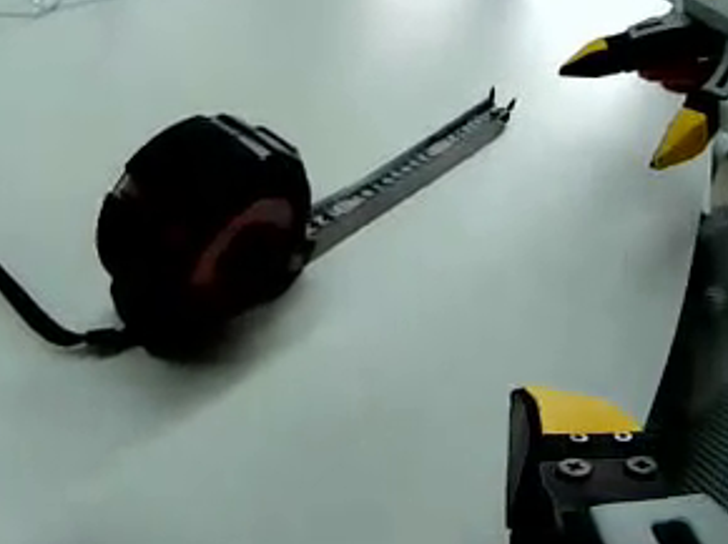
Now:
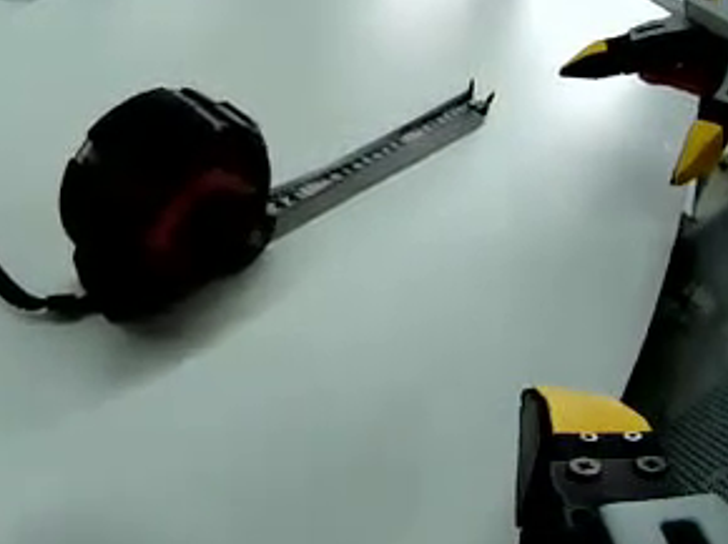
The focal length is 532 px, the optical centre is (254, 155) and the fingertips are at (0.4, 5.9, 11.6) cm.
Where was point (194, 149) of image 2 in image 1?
[239, 180]
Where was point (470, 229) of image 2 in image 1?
[498, 239]
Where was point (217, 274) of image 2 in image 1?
[256, 301]
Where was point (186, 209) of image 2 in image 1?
[230, 241]
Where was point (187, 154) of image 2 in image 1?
[231, 185]
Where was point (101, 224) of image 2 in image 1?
[141, 258]
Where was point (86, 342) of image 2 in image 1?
[125, 376]
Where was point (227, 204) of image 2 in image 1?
[269, 233]
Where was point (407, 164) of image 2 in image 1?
[436, 176]
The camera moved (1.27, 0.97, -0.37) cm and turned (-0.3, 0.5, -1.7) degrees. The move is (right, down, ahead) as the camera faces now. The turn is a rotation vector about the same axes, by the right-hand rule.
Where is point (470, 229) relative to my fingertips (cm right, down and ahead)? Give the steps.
Same point in image 1: (498, 239)
Lens distortion: too large to triangulate
Estimated depth ≈ 29.4 cm
Right of the camera ≈ 12.8 cm
Down from the camera ≈ 4.4 cm
From the fingertips = (right, down, depth) − fingertips = (12.8, 4.4, 29.4) − (0.4, 5.9, 11.6) = (12.4, -1.5, 17.8) cm
Would closing now pinch that exact spot? no
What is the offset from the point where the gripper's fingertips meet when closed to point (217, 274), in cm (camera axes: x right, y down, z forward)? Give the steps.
Same point in image 1: (256, 301)
Lens distortion: small
Corrected for the turn = (256, 301) rotated by (0.3, -0.5, 1.7) degrees = (247, 298)
Shift in x = 247 − 217 = 30 px
Pixels from centre = 247 − 254 = -7 px
Depth = (focal length × move right − pixels from centre × move ahead) ÷ shift = (532 × 1.27 − (-7) × (-0.37)) ÷ 30 = (675.64 − 2.59) ÷ 30 = 673.05 ÷ 30 = 22.4 cm
Right of the camera = (x − centre x) × depth ÷ focal length = (217 − 254) × 22.4 ÷ 532 = -1.6 cm
Down from the camera = (y − centre y) × depth ÷ focal length = (274 − 155) × 22.4 ÷ 532 = 5.0 cm
From the fingertips = (right, down, depth) − fingertips = (-1.6, 5.0, 22.4) − (0.4, 5.9, 11.6) = (-2.0, -0.9, 10.8) cm
Would closing now pinch that exact spot? no
